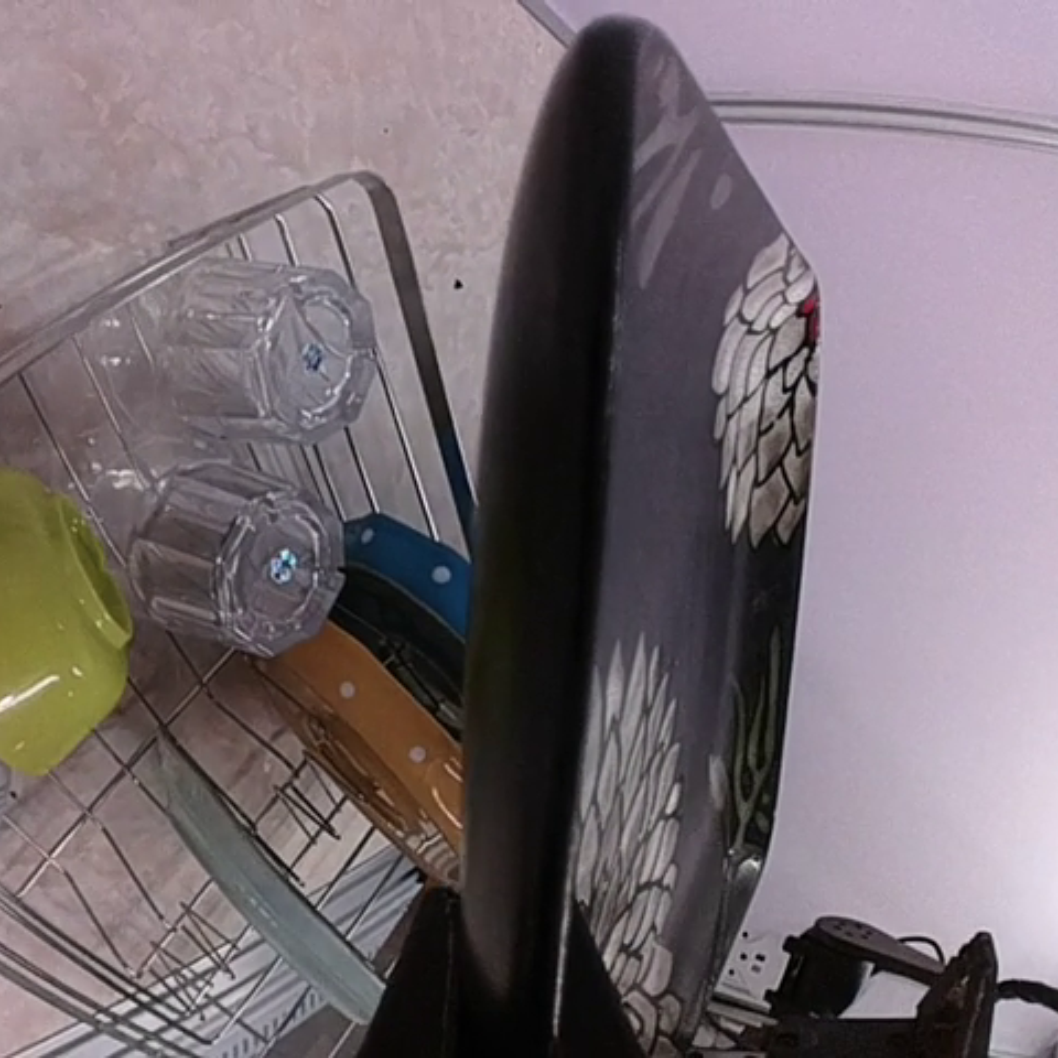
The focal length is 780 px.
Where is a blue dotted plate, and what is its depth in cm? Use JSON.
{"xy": [406, 580], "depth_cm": 35.6}
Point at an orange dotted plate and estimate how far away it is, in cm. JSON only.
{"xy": [373, 739], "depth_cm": 30.8}
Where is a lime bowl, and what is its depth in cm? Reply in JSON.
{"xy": [9, 618], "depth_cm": 20.1}
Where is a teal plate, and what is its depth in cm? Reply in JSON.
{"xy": [219, 849], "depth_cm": 27.1}
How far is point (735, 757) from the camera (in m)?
0.211
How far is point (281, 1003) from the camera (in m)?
0.511
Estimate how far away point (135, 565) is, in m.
0.292
